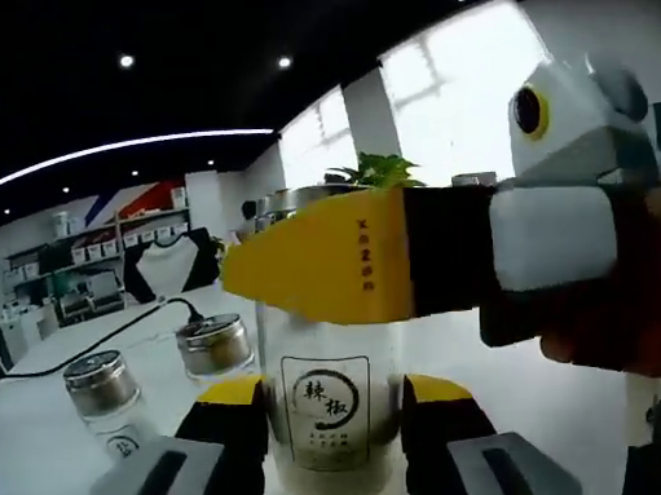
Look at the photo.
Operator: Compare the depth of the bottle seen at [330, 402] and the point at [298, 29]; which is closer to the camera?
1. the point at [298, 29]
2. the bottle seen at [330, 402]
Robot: 2
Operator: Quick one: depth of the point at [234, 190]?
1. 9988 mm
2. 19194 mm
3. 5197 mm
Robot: 3
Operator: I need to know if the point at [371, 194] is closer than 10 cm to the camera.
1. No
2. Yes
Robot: 2
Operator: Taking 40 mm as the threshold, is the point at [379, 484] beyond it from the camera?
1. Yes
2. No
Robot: 1
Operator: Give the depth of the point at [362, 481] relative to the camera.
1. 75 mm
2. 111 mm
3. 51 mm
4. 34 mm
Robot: 1
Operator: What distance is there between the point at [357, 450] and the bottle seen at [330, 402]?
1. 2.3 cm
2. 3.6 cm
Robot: 1
